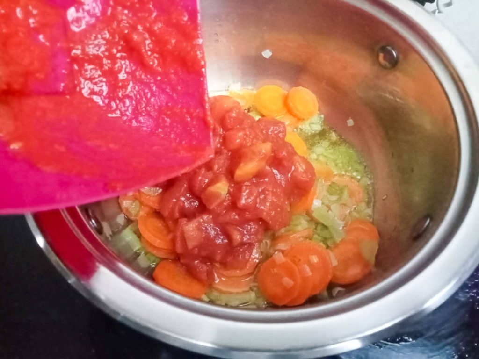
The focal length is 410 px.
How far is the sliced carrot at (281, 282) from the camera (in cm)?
21.2
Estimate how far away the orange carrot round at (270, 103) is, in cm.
29.0
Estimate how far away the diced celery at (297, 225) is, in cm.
25.0
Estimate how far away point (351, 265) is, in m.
0.224
